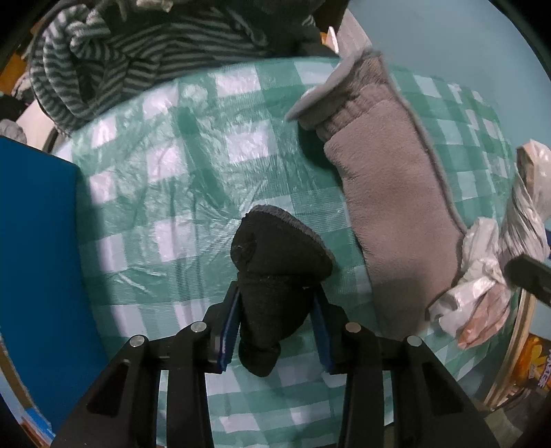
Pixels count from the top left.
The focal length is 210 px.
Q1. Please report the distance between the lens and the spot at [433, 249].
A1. 10.4 centimeters

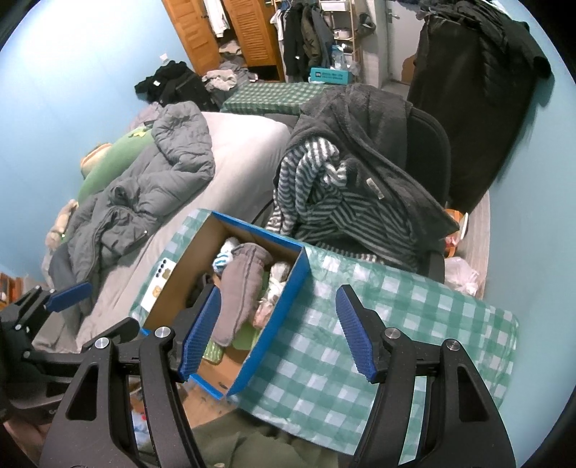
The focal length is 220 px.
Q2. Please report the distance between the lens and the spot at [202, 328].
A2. 9.8 centimeters

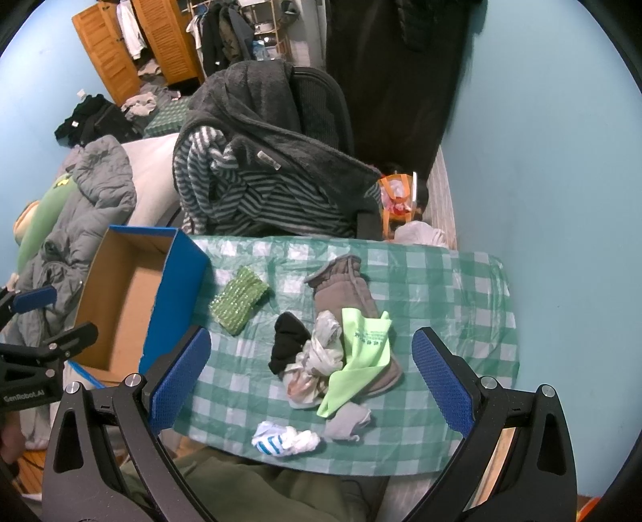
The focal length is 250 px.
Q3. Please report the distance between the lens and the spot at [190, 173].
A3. 52.7 centimeters

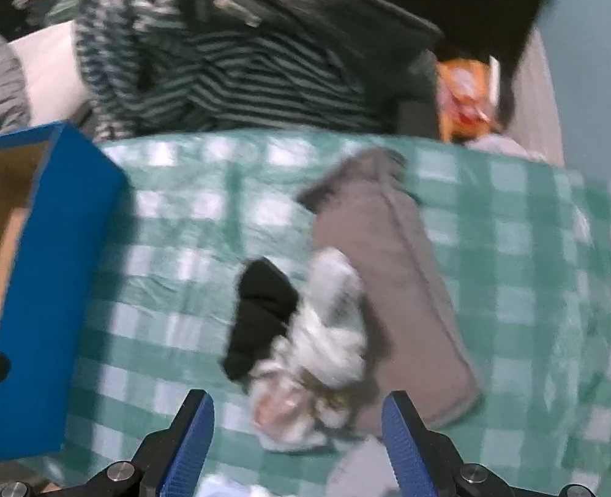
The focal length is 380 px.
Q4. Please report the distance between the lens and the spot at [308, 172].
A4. 34.4 centimeters

